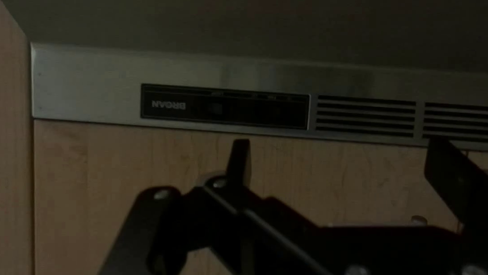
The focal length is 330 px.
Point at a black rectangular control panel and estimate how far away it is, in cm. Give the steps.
Location: (225, 107)
Endpoints: (141, 100), (308, 112)
Size in pixels = √((308 - 141)² + (112 - 100)²) = 167 px
True size ≈ 14.3 cm
Distance from the camera = focal length × true size / size in pixels = 330 × 14.3 / 167 = 28.3 cm
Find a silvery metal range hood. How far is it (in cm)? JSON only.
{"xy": [84, 77], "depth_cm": 28.0}
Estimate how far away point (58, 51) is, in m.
0.277
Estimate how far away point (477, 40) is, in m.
0.218
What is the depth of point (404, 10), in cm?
19.4
